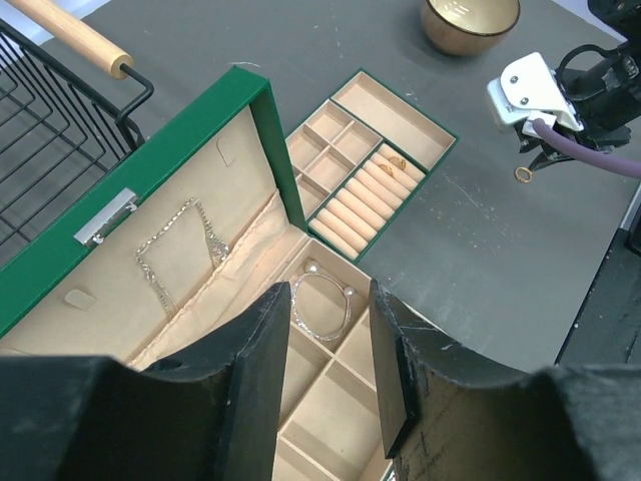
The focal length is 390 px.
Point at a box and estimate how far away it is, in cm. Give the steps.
Location: (366, 150)
Edges: (306, 120), (406, 203)
Span in the image = √((406 - 306)² + (203 - 120)²) = 130 px
Physical span ≈ 15.6 cm
Depth = focal length · physical span / span in the image = 390 · 15.6 / 130 = 46.8 cm
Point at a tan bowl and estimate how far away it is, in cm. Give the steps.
Location: (448, 22)
Edges: (424, 28), (511, 28)
Span in the image = 511 - 424 = 87 px
Physical span ≈ 11.4 cm
Depth = focal length · physical span / span in the image = 390 · 11.4 / 87 = 51.1 cm
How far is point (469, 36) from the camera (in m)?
0.488
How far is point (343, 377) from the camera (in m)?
0.376
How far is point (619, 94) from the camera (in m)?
0.311
